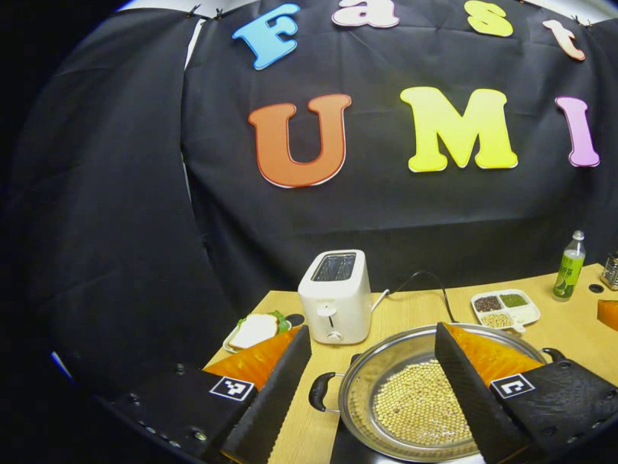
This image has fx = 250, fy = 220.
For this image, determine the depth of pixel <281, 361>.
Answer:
4.1 inches
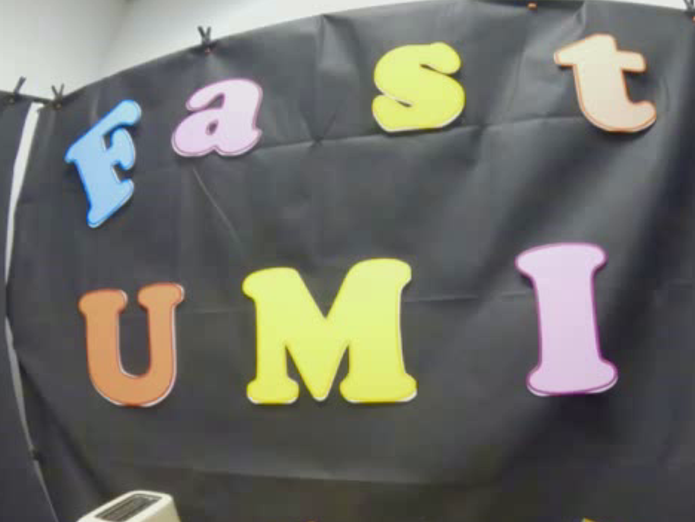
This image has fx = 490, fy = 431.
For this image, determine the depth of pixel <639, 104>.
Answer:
32.3 inches
